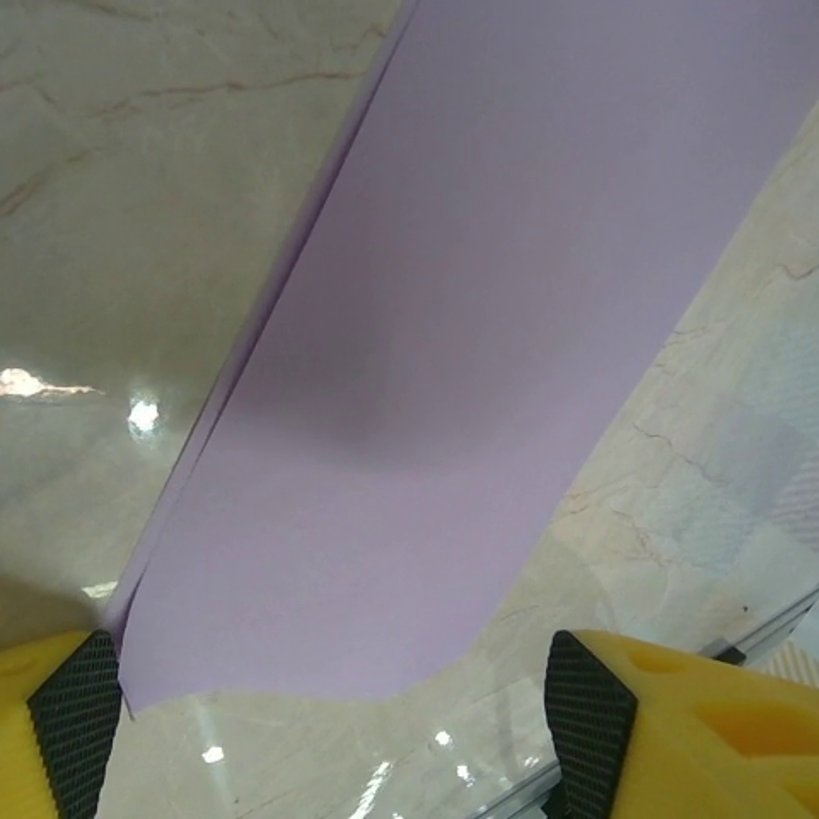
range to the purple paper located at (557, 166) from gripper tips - 7.8 centimeters.
